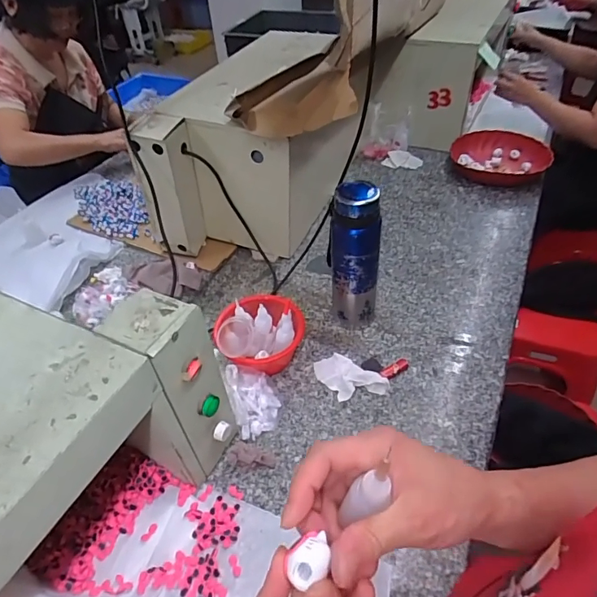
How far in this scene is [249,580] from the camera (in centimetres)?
56.9

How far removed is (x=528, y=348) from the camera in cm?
115.8

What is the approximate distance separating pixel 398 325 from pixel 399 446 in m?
0.605

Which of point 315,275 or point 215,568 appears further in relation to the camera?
point 315,275

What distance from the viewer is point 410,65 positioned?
45.27 inches

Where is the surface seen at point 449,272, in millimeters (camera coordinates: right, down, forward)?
(314, -53, 945)

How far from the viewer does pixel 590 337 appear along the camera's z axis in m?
1.130

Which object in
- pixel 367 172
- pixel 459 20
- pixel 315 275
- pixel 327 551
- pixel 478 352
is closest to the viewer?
pixel 327 551

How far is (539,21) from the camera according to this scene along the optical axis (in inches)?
66.84

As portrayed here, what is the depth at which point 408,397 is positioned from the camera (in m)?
0.739

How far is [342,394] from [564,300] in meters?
0.716

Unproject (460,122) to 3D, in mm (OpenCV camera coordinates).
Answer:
(463, -502, 1292)

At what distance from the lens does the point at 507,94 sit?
1369 millimetres

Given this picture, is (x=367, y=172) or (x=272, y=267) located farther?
(x=367, y=172)

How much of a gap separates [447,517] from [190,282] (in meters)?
0.773

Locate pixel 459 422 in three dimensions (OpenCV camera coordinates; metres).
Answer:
(0.249, 0.193, 0.703)

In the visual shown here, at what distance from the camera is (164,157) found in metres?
0.838

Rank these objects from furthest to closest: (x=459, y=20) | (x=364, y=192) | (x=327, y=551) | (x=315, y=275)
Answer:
(x=459, y=20), (x=315, y=275), (x=364, y=192), (x=327, y=551)

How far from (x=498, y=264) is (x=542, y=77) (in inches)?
43.97

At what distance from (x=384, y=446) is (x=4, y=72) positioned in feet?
4.720

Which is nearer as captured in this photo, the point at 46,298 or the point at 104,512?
the point at 104,512

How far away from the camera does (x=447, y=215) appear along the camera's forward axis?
42.74 inches

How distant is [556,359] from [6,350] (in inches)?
45.78
